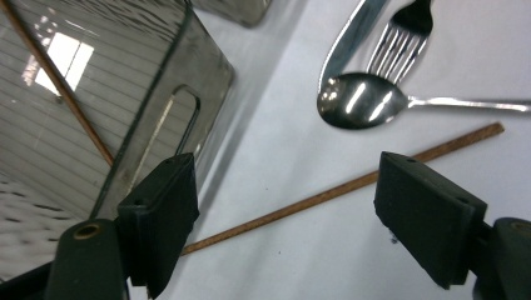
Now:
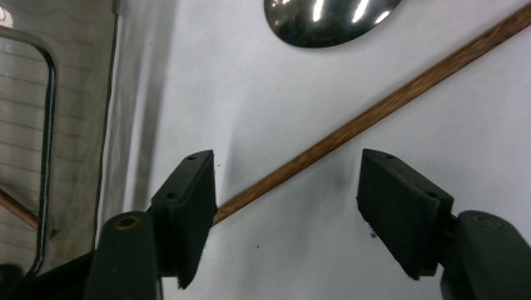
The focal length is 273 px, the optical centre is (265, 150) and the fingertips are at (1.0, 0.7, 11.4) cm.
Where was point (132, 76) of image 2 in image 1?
[226, 122]
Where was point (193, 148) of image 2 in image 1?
[252, 174]
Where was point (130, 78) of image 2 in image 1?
[225, 123]
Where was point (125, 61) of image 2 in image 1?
[225, 113]
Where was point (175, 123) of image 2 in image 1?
[245, 155]
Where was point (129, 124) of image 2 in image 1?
[216, 150]
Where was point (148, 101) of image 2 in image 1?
[232, 139]
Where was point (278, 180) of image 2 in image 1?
[305, 206]
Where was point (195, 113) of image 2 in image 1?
[260, 152]
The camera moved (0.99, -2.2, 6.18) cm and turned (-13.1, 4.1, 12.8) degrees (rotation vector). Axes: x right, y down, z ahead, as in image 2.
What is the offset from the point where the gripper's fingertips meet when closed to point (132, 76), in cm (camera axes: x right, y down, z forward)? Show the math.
In image 1: (226, 122)
Lens distortion: small
Corrected for the turn = (226, 122) rotated by (13.1, -4.1, -12.8) degrees = (191, 68)
Shift in x = 191 − 132 = 59 px
Pixels from centre = 191 − 265 = -74 px
Depth = (focal length × move right − pixels from centre × move ahead) ÷ shift = (273 × 0.99 − (-74) × 6.18) ÷ 59 = (270.27 − (-457.32)) ÷ 59 = 727.59 ÷ 59 = 12.3 cm
Right of the camera = (x − centre x) × depth ÷ focal length = (132 − 265) × 12.3 ÷ 273 = -6.0 cm
Down from the camera = (y − centre y) × depth ÷ focal length = (76 − 150) × 12.3 ÷ 273 = -3.3 cm
Offset = (right, down, depth) − fingertips = (-6.0, -3.3, 12.3) − (1.0, 0.7, 11.4) = (-7.0, -4.0, 0.9) cm
Between the fingers? no
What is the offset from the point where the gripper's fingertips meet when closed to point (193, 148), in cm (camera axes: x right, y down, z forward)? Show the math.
In image 1: (252, 174)
Lens distortion: small
Corrected for the turn = (252, 174) rotated by (13.1, -4.1, -12.8) degrees = (231, 116)
Shift in x = 231 − 193 = 38 px
Pixels from centre = 231 − 265 = -34 px
Depth = (focal length × move right − pixels from centre × move ahead) ÷ shift = (273 × 0.99 − (-34) × 6.18) ÷ 38 = (270.27 − (-210.12)) ÷ 38 = 480.39 ÷ 38 = 12.6 cm
Right of the camera = (x − centre x) × depth ÷ focal length = (193 − 265) × 12.6 ÷ 273 = -3.3 cm
Down from the camera = (y − centre y) × depth ÷ focal length = (148 − 150) × 12.6 ÷ 273 = -0.1 cm
Offset = (right, down, depth) − fingertips = (-3.3, -0.1, 12.6) − (1.0, 0.7, 11.4) = (-4.3, -0.8, 1.2) cm
Between the fingers? maybe
